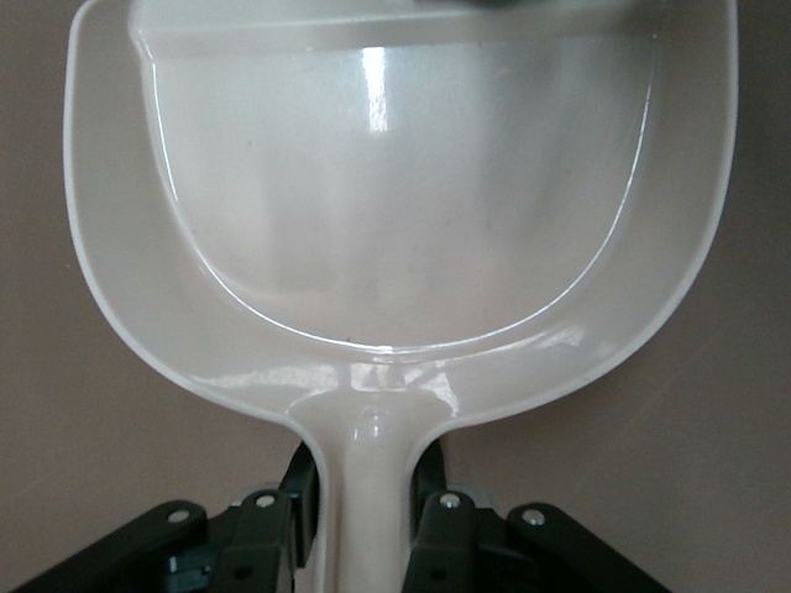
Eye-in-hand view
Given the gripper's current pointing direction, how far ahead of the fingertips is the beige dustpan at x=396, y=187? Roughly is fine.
~3 centimeters
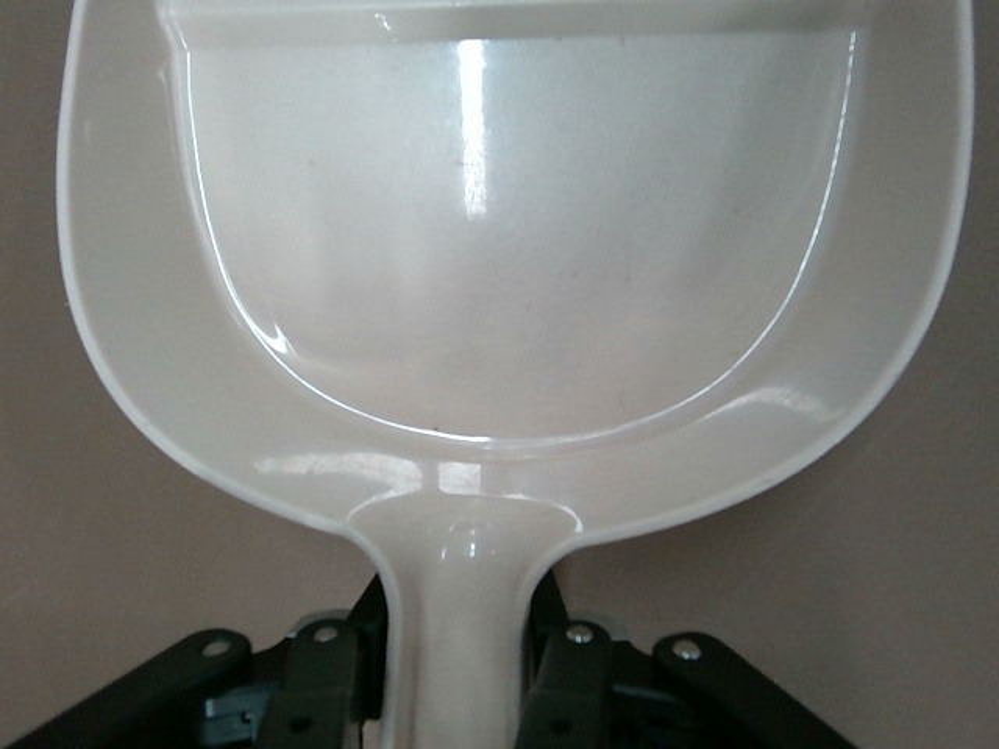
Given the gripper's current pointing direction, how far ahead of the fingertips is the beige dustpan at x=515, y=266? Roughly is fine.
~3 centimeters
